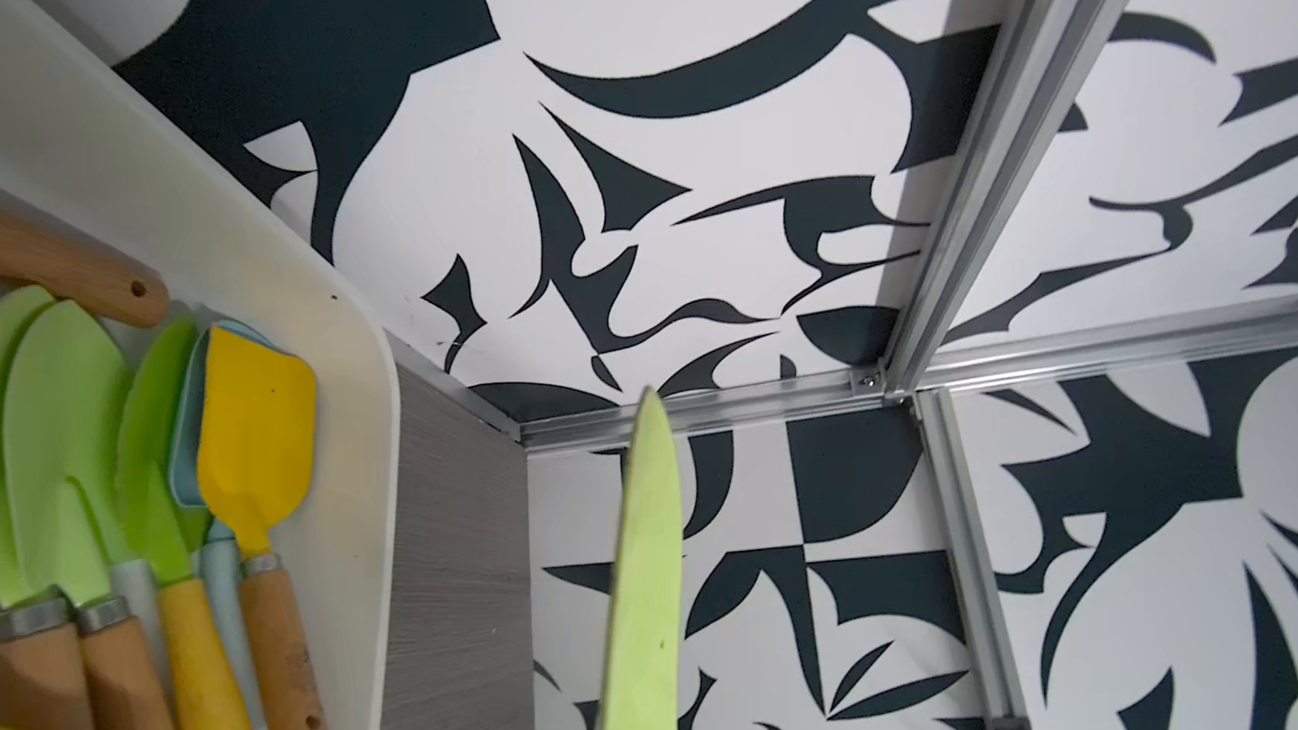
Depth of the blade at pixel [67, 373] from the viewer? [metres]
Roughly 0.214 metres from the viewpoint.
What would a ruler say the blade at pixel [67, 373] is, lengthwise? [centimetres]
Probably 9.7 centimetres.
